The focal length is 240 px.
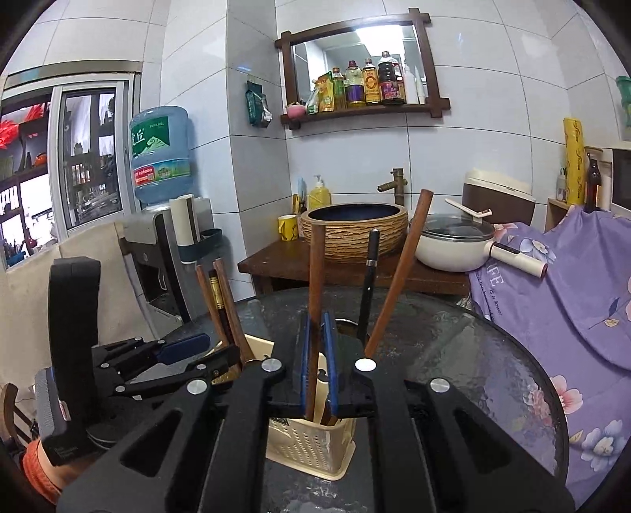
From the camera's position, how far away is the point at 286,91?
100.5 cm

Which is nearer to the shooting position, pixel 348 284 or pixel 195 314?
pixel 348 284

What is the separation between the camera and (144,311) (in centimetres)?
94.8

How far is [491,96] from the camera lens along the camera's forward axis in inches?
25.92

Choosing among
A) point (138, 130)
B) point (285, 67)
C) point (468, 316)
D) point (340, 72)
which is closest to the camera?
point (468, 316)

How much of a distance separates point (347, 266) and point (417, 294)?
0.260m

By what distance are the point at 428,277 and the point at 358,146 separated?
2.214ft

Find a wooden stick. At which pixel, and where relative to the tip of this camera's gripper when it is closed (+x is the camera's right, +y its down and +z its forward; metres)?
(316, 276), offset (-0.001, -0.026, -0.007)

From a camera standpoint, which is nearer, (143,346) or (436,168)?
(143,346)

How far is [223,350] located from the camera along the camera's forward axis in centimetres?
17.2

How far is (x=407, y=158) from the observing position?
0.934m

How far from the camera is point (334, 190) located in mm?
1119

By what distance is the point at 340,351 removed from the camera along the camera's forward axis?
8.6 cm

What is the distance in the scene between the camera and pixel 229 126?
2.541 feet

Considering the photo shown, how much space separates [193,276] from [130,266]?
14.31 inches

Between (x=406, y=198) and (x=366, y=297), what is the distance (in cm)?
95.5

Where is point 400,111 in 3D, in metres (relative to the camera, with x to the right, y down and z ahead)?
(0.349, -0.593, 0.836)

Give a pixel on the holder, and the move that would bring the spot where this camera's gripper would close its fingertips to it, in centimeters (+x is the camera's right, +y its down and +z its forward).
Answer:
(312, 445), offset (-0.4, 11.8, 2.3)

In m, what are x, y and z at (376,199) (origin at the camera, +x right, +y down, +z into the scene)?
(0.272, -0.250, 1.055)
